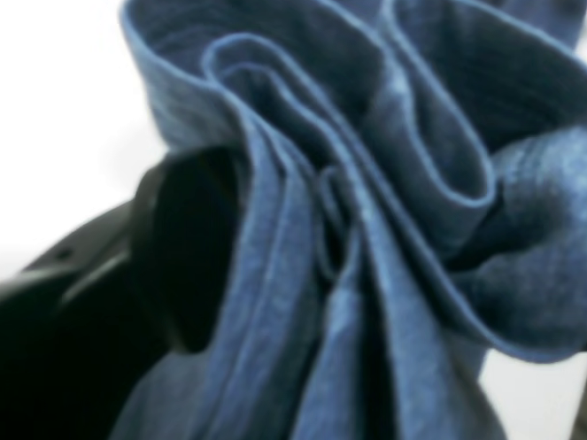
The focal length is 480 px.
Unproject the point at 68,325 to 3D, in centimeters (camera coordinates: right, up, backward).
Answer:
(-3.0, -1.4, -7.2)

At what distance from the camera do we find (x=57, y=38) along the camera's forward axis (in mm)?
239

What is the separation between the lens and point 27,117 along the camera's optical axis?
241mm

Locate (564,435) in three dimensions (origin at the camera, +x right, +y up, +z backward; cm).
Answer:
(13.3, -10.7, -21.9)

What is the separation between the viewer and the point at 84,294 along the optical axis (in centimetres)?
7.3

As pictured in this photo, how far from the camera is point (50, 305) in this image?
0.071 metres

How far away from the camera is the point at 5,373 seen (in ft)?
0.216

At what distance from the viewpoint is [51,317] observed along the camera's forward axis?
0.070 meters

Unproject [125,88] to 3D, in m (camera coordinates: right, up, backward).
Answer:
(-0.074, 0.060, -0.234)

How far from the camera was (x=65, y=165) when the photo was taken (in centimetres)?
23.8

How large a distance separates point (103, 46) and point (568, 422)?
28.4 centimetres

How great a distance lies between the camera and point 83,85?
0.779ft

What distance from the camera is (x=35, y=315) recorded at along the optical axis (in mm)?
69
